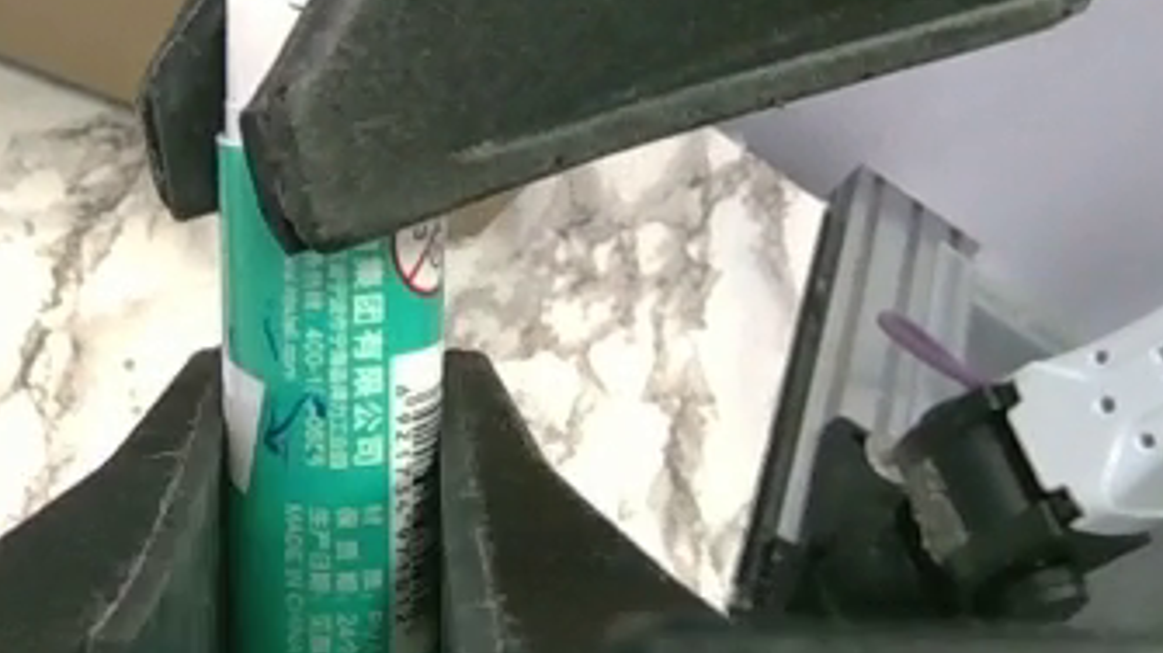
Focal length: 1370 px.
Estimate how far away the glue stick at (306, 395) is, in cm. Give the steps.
True span ≈ 1.8 cm
Edge pixels: (223, 397), (438, 393)
Span in the image = √((438 − 223)² + (397 − 393)²) = 215 px
Distance = focal length × true span / span in the image = 1370 × 1.8 / 215 = 11.5 cm
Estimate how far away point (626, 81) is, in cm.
12.0
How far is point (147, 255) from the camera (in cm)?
57.9
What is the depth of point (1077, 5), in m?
0.127
